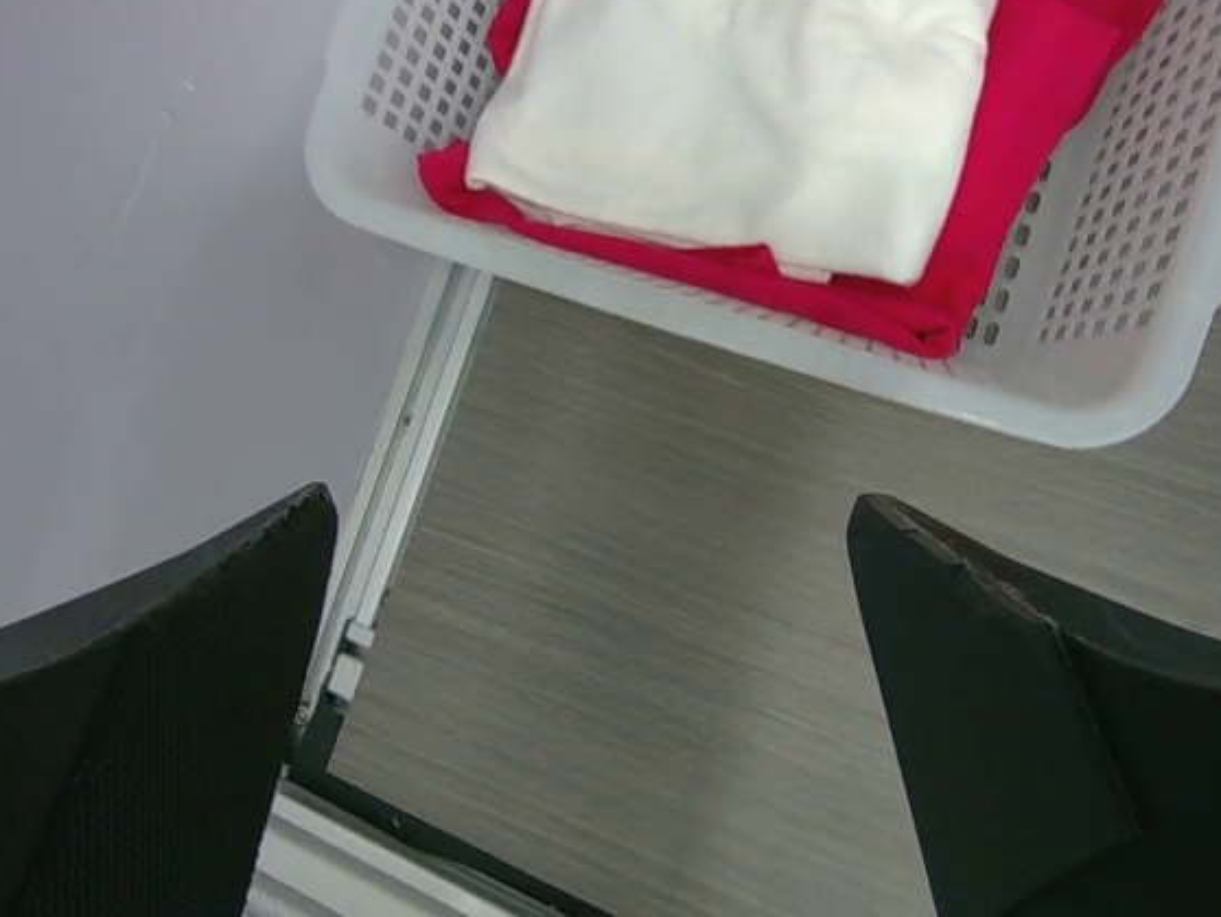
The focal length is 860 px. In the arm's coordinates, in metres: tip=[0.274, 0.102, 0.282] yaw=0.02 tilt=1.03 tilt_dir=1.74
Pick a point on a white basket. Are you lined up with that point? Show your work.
White basket: pixel (1125, 259)
Where the gripper would land if lowered vertically: (735, 511)
Offset right in the image ≈ 0.154 m
Offset up in the image ≈ 0.092 m
Image right, in the arm's axes = (cos(yaw), sin(yaw)) = (cos(0.02), sin(0.02)) = (1.000, 0.020)
Image up, in the arm's axes = (-sin(yaw), cos(yaw)) = (-0.020, 1.000)
Move = offset right · image right + offset up · image up = 0.154 · (1.000, 0.020) + 0.092 · (-0.020, 1.000) = (0.152, 0.095) m
New position = tip + move = (0.274, 0.102) + (0.152, 0.095) = (0.426, 0.197) m
Distance to move = √(0.152² + 0.095²) = 0.179 m
Lined up (within 0.02 m)? 0.179 ≥ 0.02, so no
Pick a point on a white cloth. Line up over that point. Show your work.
White cloth: pixel (751, 62)
Where the gripper would land if lowered vertically: (735, 511)
Offset right in the image ≈ 0.017 m
Offset up in the image ≈ 0.188 m
Image right, in the arm's axes = (cos(yaw), sin(yaw)) = (cos(0.02), sin(0.02)) = (1.000, 0.020)
Image up, in the arm's axes = (-sin(yaw), cos(yaw)) = (-0.020, 1.000)
Move = offset right · image right + offset up · image up = 0.017 · (1.000, 0.020) + 0.188 · (-0.020, 1.000) = (0.013, 0.188) m
New position = tip + move = (0.274, 0.102) + (0.013, 0.188) = (0.287, 0.290) m
Distance to move = √(0.013² + 0.188²) = 0.188 m
Lined up to begin with (within 0.02 m)? 0.188 ≥ 0.02, so no
